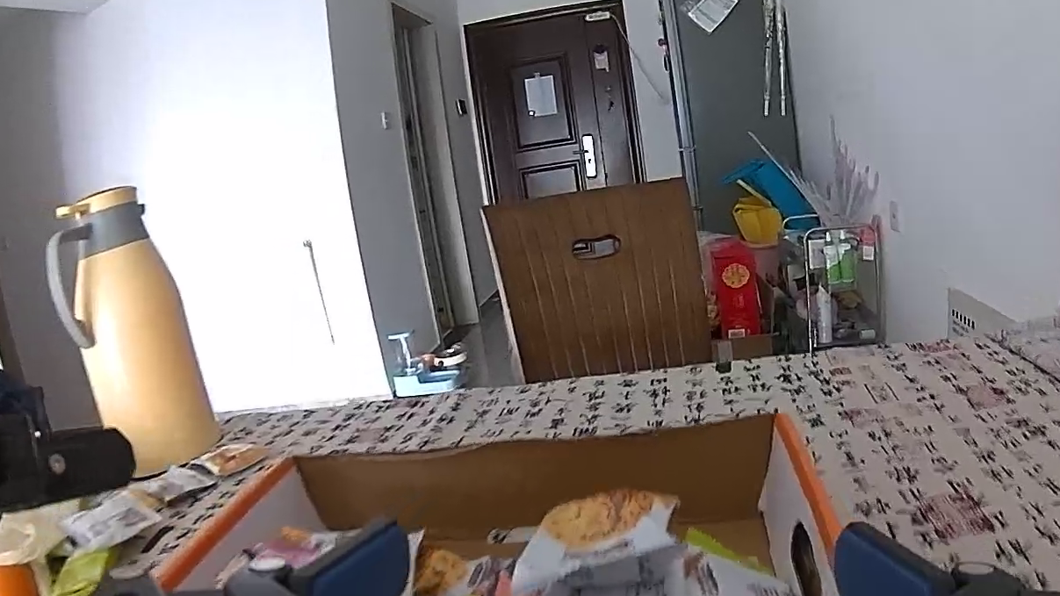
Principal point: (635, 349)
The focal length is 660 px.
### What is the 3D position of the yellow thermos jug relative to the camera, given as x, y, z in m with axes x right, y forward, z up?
[-0.520, 0.537, 0.057]

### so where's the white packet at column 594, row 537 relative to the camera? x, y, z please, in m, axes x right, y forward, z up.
[-0.011, 0.243, -0.062]

